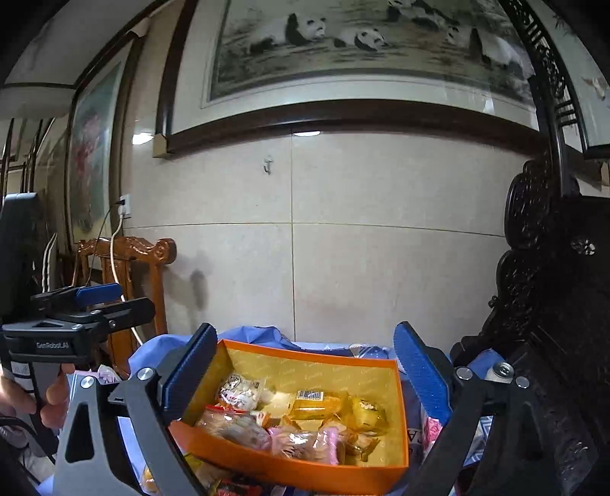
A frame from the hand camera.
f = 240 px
- At which pixel can you see a pink bag, and how far away, in m?
- 309,445, 0.241 m
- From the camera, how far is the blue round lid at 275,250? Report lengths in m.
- I don't see a blue round lid.
